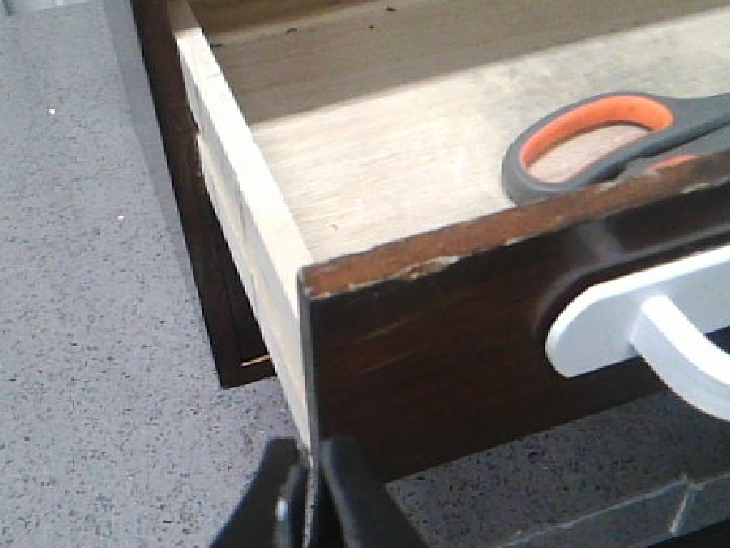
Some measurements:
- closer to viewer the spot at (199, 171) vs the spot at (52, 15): the spot at (199, 171)
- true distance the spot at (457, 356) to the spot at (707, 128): 6.6 in
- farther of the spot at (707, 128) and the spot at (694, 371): the spot at (707, 128)
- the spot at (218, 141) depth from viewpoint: 8.7 in
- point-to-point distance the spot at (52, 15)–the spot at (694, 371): 26.8 in
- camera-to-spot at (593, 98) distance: 12.1 in
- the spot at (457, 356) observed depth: 7.0 in
